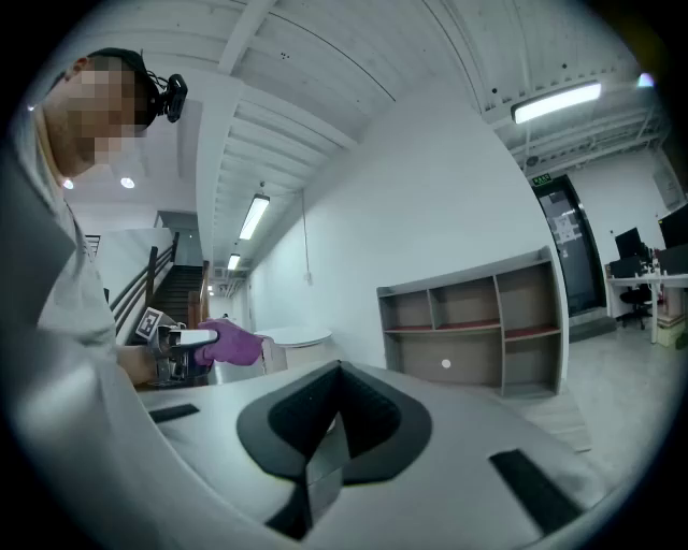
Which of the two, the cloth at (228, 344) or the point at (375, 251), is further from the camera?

the point at (375, 251)

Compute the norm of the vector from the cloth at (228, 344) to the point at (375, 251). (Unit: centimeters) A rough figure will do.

around 101 centimeters

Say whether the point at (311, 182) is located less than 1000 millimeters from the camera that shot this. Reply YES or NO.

NO

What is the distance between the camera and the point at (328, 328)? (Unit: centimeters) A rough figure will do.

around 149 centimeters

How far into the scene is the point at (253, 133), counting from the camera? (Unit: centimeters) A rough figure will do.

around 112 centimeters

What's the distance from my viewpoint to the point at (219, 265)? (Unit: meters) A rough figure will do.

around 3.81 meters

